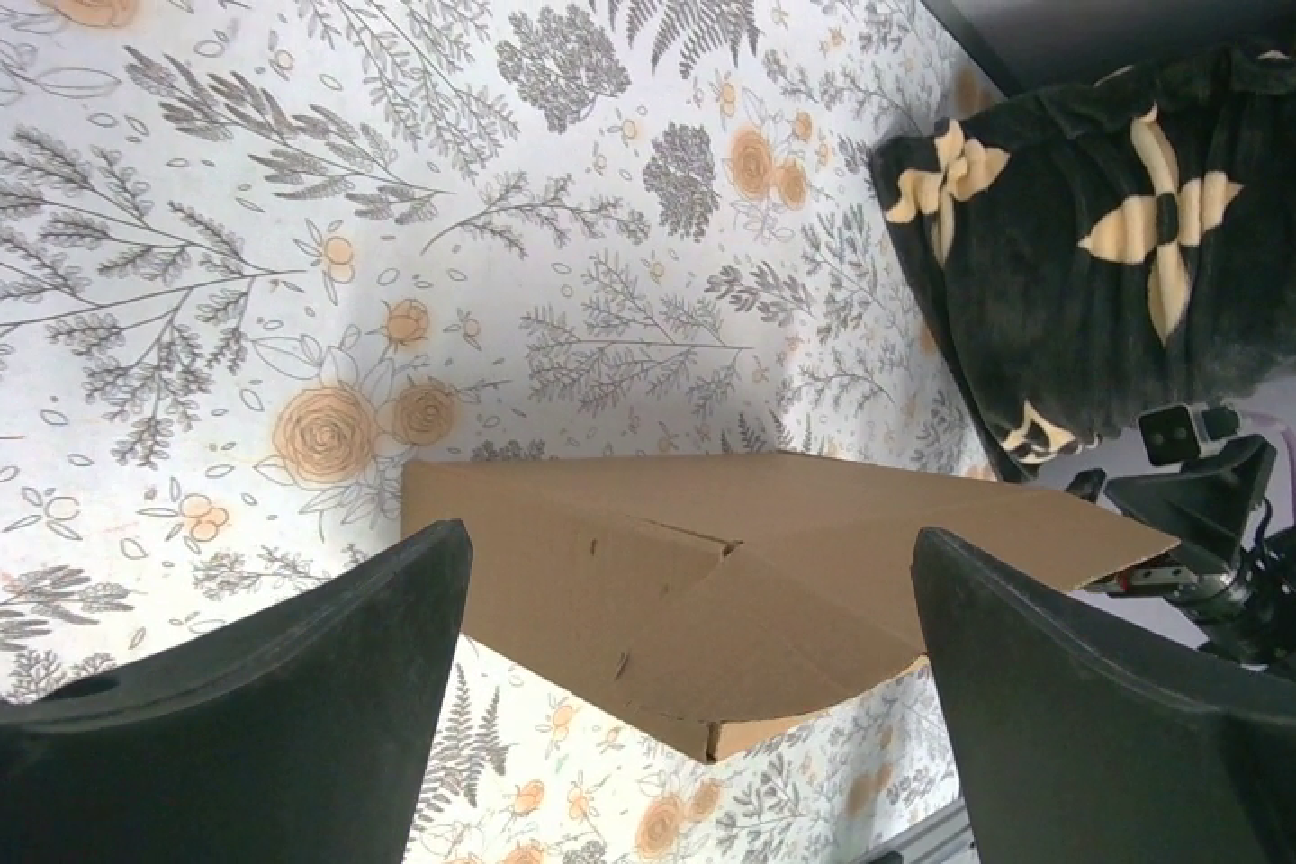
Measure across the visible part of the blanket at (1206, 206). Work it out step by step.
Real size ~ 26.1 cm
Opposite edges: (1159, 64), (1264, 380)
Size in the image = sqrt((1264 - 1159)**2 + (380 - 64)**2) = 333 px
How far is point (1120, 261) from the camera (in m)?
0.57
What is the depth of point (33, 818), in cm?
5.4
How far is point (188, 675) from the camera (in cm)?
7.6
